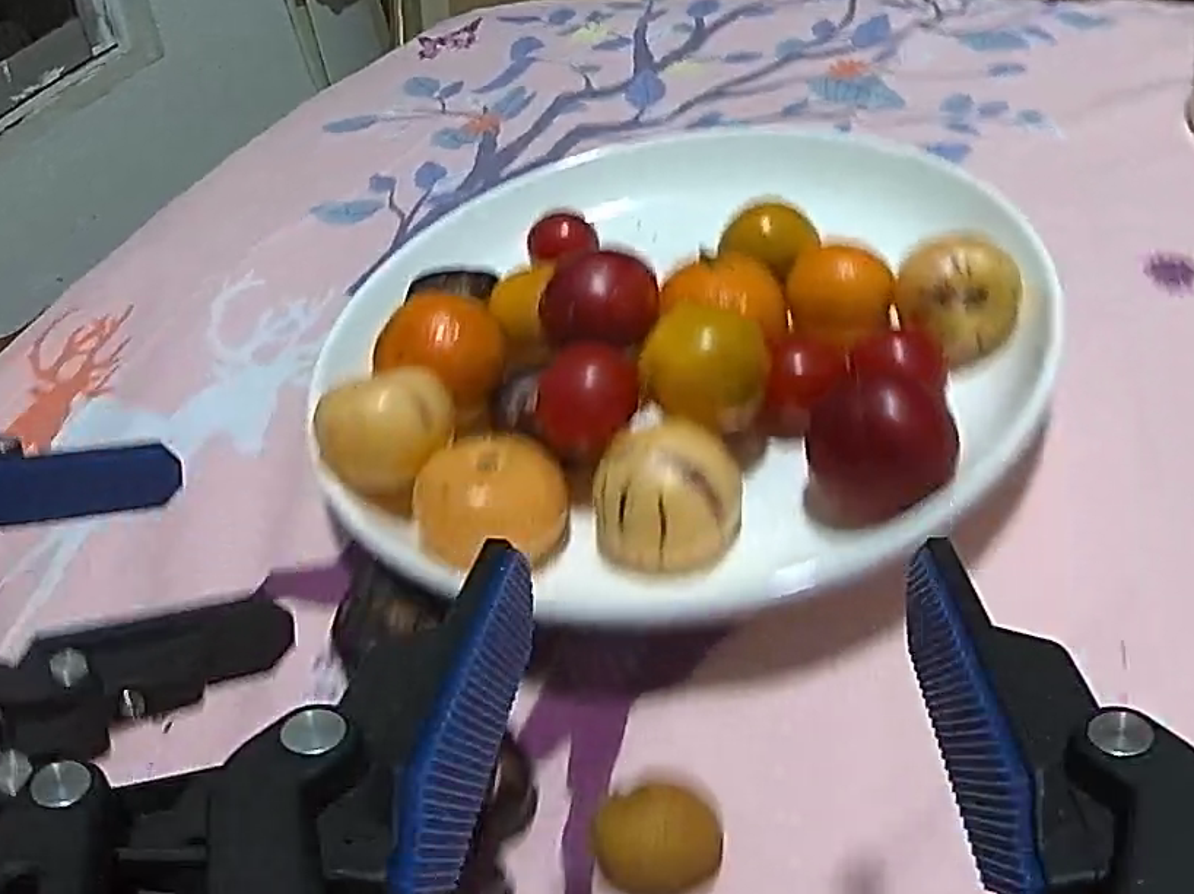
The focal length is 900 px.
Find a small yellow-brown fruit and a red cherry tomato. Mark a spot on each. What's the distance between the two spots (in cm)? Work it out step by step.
Small yellow-brown fruit: at (656, 836), depth ≈ 16.9 cm
Red cherry tomato: at (802, 369), depth ≈ 26.9 cm
Offset across the image ≈ 10.3 cm
Depth offset = 26.9 - 16.9 = 10.0 cm
Distance = √(offset across the image² + depth offset²) = √(10.3² + 10.0²) = 14.4 cm
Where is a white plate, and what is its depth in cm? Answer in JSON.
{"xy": [656, 199], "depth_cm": 39.4}
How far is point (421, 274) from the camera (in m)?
0.354
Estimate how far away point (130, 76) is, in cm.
117.3
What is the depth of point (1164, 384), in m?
0.282
